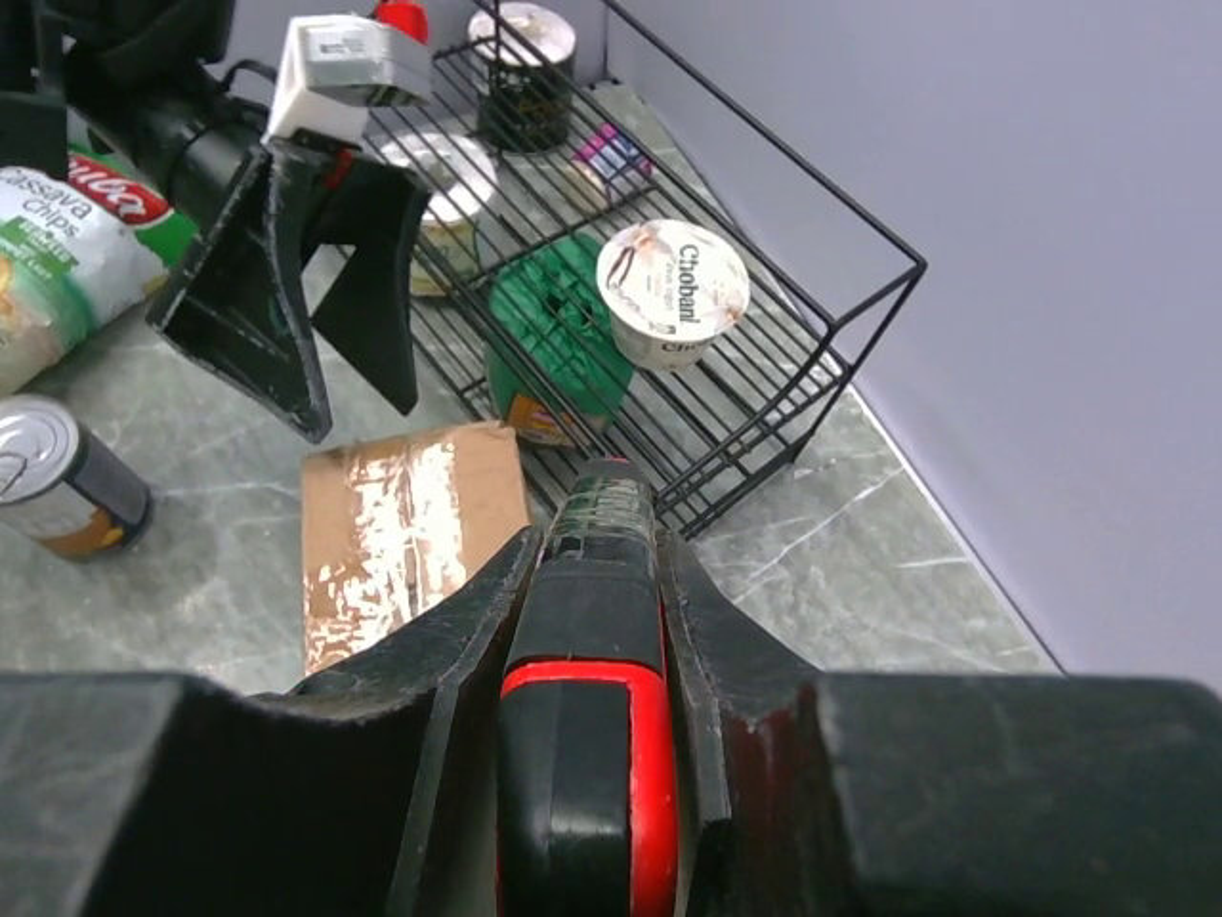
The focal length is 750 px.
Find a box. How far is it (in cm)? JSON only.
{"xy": [405, 514], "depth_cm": 34.3}
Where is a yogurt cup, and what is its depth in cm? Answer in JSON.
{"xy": [673, 277], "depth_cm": 47.0}
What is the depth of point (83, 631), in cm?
50.9
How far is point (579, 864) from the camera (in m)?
0.07
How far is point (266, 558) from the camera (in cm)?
54.8
